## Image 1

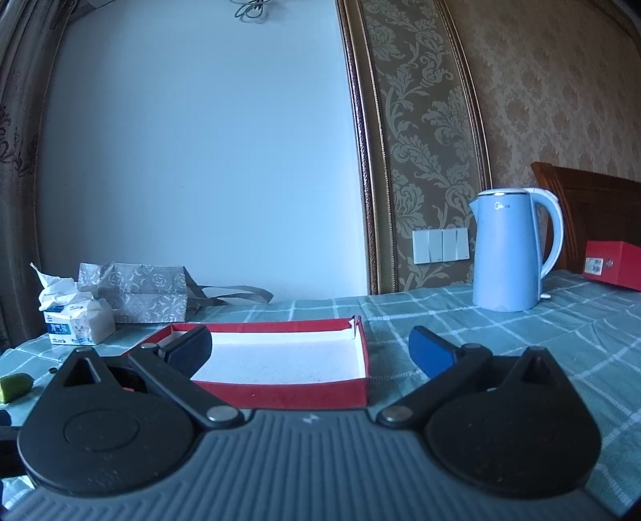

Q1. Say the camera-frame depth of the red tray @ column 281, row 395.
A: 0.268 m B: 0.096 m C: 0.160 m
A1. A

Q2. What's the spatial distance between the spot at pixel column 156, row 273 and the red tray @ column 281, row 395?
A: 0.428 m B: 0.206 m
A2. A

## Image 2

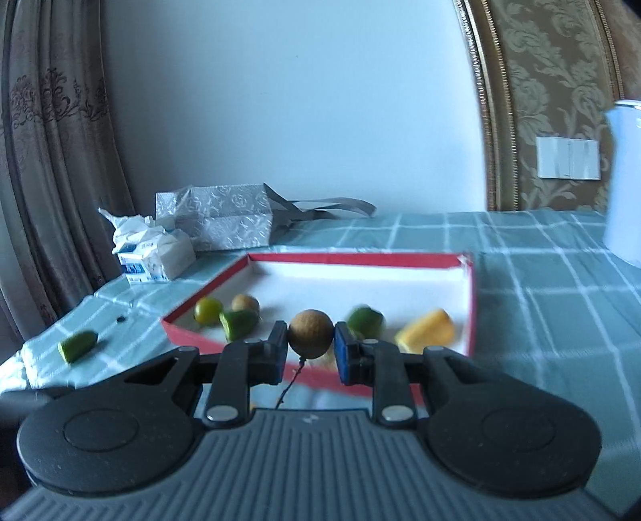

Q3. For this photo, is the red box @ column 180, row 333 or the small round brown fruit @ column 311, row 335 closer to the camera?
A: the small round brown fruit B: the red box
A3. A

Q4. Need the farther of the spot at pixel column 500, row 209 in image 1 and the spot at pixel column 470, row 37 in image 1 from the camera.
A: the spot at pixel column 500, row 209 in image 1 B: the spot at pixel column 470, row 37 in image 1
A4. B

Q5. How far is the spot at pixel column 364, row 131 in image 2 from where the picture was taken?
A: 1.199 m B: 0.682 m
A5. B

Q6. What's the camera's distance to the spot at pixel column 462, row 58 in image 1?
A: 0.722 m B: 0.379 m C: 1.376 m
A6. A

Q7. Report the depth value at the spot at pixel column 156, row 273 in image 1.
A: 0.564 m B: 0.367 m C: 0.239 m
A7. A

